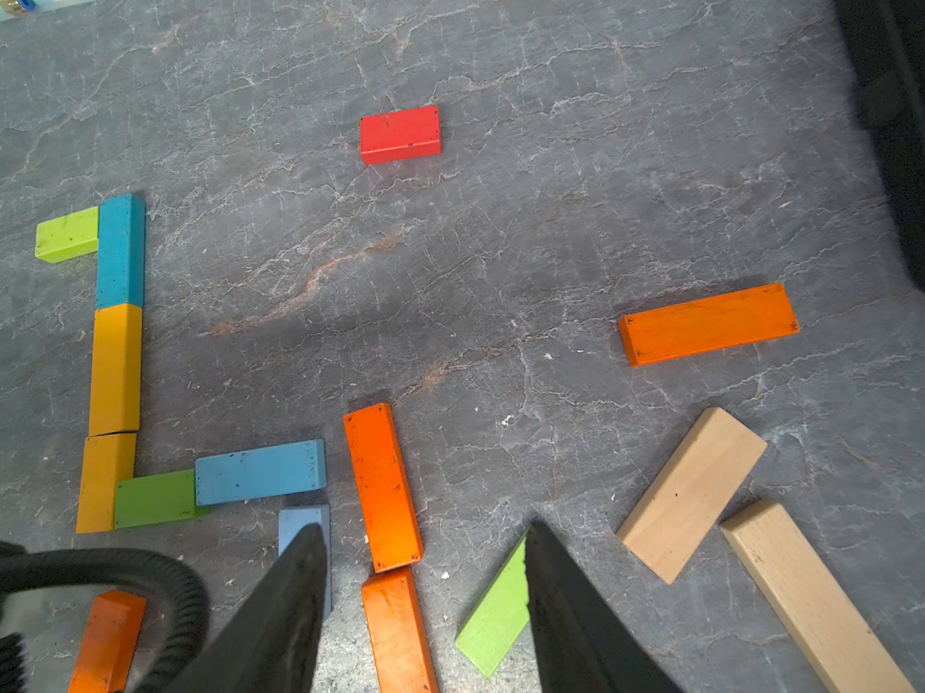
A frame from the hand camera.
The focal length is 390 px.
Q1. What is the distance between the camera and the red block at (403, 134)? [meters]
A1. The red block at (403, 134) sits about 0.292m away.

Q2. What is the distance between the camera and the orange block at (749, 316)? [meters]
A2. The orange block at (749, 316) sits about 0.228m away.

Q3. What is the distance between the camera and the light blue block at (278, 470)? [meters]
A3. The light blue block at (278, 470) sits about 0.257m away.

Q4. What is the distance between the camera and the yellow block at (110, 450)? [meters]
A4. The yellow block at (110, 450) sits about 0.280m away.

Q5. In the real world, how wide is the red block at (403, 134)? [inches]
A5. roughly 1.3in

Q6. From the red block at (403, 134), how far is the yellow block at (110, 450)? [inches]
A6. Close to 11.8in.

